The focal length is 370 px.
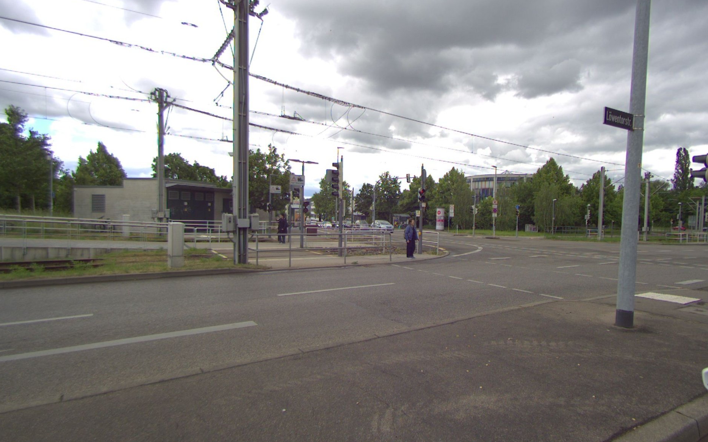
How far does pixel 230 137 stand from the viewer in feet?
36.2

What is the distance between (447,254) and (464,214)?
47070 mm

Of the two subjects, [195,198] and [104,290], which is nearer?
[104,290]

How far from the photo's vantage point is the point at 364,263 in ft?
40.2

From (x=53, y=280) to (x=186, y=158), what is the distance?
47.2 m

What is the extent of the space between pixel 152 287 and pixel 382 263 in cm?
679

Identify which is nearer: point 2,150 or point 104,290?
point 104,290

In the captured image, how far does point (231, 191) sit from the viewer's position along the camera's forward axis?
36.6 ft

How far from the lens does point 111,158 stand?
42.1m

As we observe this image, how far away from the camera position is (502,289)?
7.95 meters

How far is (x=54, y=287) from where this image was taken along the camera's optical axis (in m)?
7.50

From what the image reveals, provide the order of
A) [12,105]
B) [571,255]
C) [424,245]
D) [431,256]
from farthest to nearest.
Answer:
[12,105], [424,245], [571,255], [431,256]

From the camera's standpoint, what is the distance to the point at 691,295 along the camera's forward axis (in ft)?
24.5

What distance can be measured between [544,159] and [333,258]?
65308mm

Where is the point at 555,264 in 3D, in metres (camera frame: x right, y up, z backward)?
(7.10, -1.47, -13.04)

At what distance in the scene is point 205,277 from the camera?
29.3ft

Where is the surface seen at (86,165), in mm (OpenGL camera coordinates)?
(-28822, 5786, -40722)

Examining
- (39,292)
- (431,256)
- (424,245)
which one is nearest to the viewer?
(39,292)

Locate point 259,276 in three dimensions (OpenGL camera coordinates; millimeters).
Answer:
(-2322, -1312, -9246)

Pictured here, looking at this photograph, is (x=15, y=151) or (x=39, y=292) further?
(x=15, y=151)

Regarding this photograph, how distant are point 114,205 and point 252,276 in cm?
2443

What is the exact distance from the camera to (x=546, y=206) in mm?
54582

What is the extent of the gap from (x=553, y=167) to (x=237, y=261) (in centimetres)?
6799
